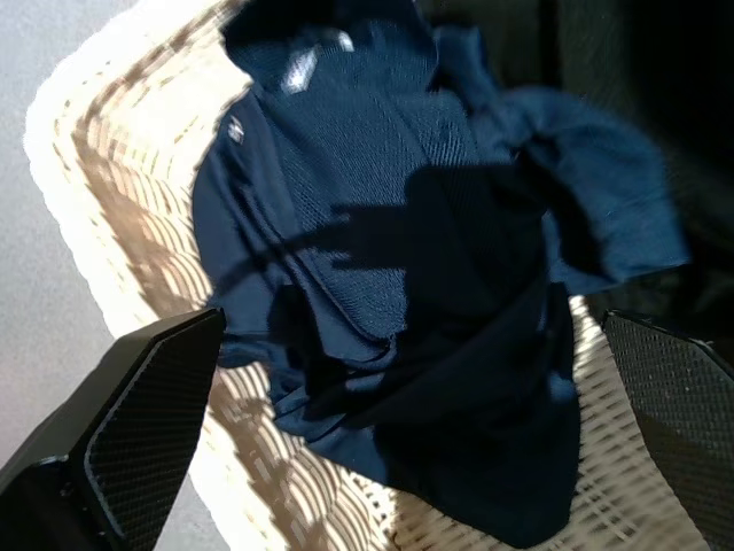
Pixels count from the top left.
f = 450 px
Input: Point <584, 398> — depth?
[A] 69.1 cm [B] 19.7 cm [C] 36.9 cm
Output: [B]
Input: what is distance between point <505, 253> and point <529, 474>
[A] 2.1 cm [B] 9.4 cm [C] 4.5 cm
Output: [B]
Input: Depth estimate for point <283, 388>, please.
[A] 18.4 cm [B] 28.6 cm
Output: [A]
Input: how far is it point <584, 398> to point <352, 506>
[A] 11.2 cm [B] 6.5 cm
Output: [A]
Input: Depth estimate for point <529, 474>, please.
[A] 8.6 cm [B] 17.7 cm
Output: [B]
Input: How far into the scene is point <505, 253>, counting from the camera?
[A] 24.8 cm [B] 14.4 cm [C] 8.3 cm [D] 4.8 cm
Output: [B]
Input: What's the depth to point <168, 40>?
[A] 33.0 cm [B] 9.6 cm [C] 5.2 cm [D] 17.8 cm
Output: [D]
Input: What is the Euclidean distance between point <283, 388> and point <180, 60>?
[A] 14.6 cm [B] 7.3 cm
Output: [A]
